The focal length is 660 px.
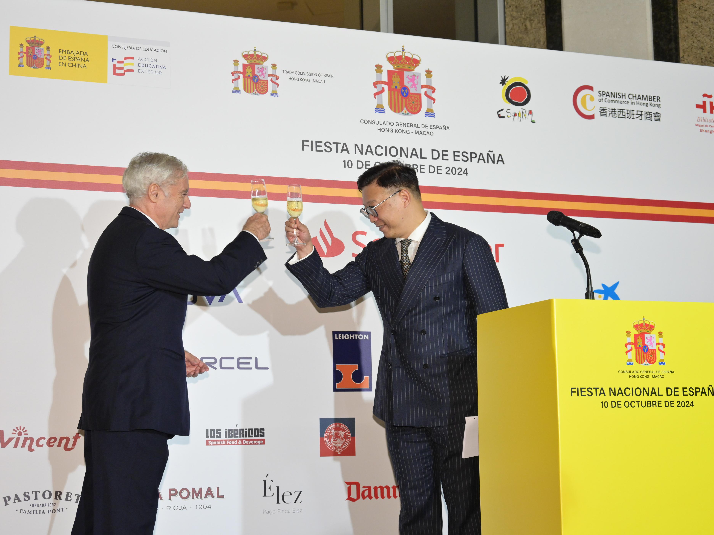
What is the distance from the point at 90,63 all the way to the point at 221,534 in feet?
7.37

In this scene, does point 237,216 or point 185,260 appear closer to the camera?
point 185,260

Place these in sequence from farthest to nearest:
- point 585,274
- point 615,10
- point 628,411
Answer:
point 615,10, point 585,274, point 628,411

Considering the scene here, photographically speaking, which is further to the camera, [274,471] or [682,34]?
[682,34]

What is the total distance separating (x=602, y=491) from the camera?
1.33m

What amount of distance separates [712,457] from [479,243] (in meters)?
1.32

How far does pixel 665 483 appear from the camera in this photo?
1379 millimetres

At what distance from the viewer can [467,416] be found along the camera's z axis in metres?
2.37

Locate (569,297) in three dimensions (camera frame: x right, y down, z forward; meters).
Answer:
(1.16, 0.16, 3.58)

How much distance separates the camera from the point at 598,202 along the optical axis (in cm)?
371

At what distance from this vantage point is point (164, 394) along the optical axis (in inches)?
88.4

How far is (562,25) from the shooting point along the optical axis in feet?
14.7

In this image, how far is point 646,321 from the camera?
1.41 meters

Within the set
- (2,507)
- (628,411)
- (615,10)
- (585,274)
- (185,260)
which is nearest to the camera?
(628,411)

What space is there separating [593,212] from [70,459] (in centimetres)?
294

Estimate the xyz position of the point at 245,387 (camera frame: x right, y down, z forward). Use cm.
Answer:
(-52, 56, 311)

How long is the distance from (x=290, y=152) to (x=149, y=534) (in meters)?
1.86

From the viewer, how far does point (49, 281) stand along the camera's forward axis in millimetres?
2923

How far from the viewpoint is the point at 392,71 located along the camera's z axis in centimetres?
346

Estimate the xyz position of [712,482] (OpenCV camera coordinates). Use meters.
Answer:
(0.76, 0.46, 1.41)

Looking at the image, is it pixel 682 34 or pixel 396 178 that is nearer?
pixel 396 178

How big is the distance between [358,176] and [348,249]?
38 centimetres

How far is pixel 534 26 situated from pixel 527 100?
3.77 feet
